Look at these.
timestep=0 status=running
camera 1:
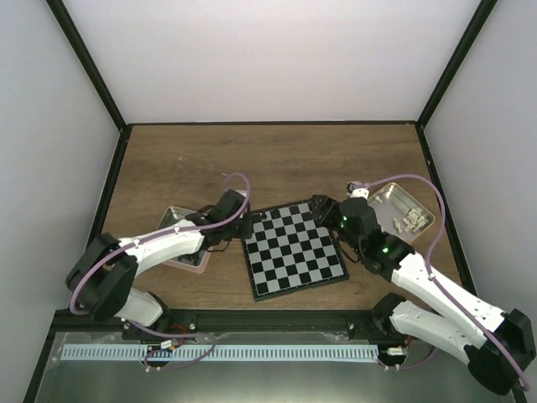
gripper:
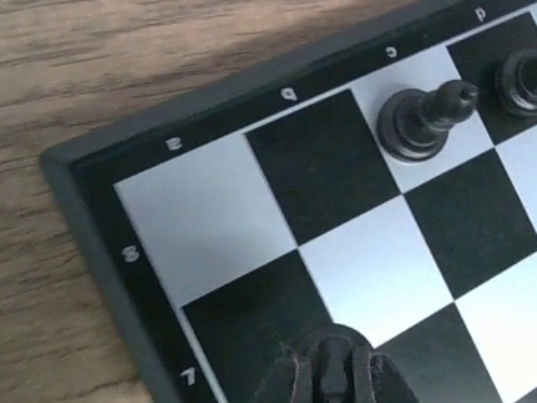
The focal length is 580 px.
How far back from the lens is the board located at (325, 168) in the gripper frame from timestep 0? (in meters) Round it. Around 0.15m
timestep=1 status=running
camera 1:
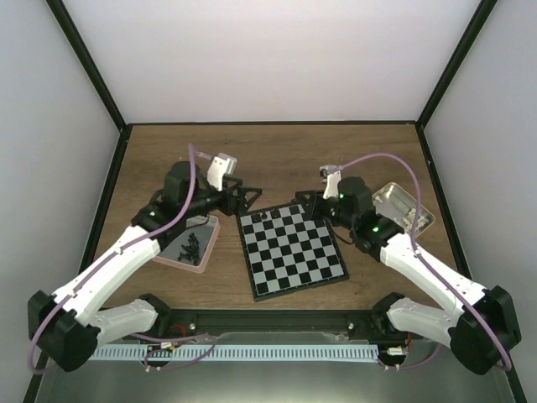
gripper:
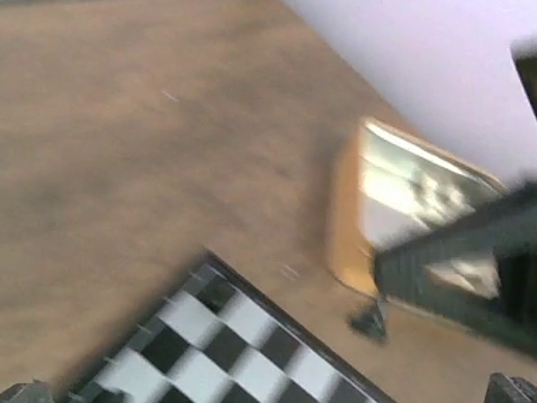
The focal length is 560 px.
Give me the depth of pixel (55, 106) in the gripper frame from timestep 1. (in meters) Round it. Around 0.50m
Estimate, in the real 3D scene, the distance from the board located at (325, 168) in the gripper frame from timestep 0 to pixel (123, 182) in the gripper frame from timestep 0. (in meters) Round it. Around 0.05m
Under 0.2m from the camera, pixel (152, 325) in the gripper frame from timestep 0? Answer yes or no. Yes
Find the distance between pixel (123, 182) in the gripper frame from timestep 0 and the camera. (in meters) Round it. Around 0.14m
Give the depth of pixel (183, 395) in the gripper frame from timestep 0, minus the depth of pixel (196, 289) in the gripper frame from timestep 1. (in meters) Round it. -0.28m
